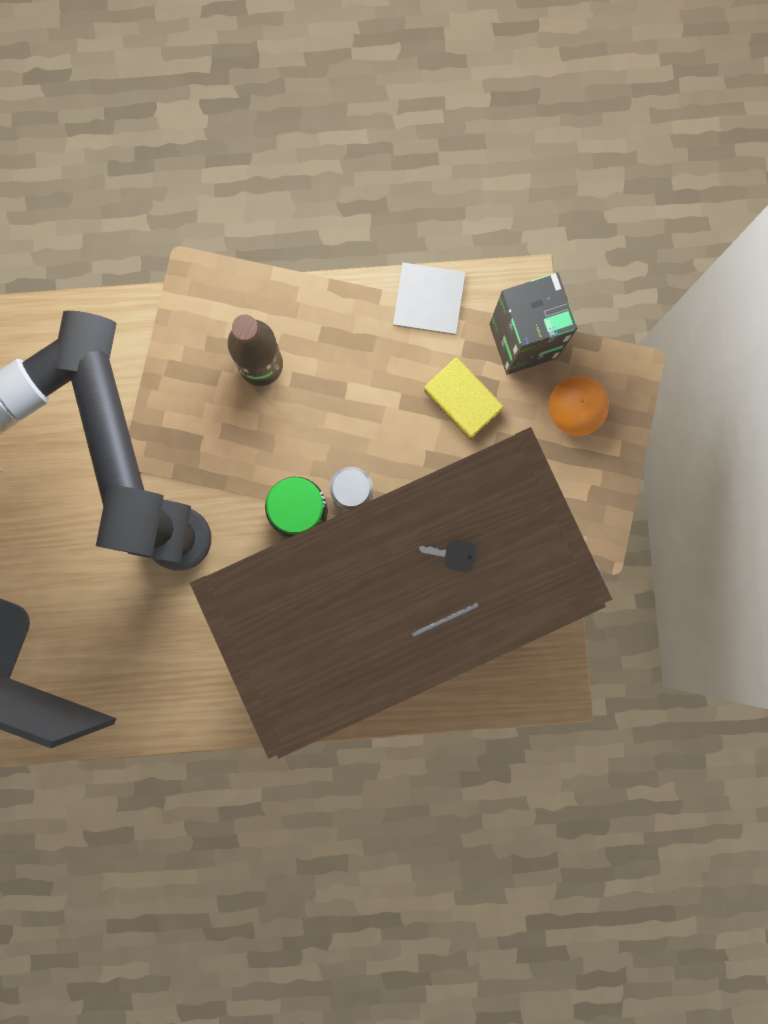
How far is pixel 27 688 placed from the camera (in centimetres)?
169.4

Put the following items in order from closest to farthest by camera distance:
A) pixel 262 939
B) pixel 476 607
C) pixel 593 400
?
1. pixel 476 607
2. pixel 593 400
3. pixel 262 939

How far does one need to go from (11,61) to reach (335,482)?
1.48 meters

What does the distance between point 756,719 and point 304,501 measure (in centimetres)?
126.0

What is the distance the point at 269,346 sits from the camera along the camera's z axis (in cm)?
170.3

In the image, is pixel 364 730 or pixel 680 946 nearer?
pixel 364 730

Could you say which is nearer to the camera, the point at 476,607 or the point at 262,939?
the point at 476,607

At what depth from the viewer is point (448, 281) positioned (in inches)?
73.11

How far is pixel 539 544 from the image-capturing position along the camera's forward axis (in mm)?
1184

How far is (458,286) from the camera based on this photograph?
6.091 feet

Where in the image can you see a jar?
(295, 506)

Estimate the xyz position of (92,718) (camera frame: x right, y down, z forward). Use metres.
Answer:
(-0.344, 0.244, 1.642)

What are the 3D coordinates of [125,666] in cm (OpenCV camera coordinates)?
(-33.9, 20.3, 182.5)

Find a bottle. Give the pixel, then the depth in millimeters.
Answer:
(255, 350), 1684 millimeters

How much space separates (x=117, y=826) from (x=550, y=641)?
113.5 centimetres

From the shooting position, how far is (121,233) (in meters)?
2.70

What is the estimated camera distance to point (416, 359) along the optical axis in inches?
73.16

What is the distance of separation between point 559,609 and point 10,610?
90.5 cm

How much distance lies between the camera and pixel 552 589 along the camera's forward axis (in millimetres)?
1181
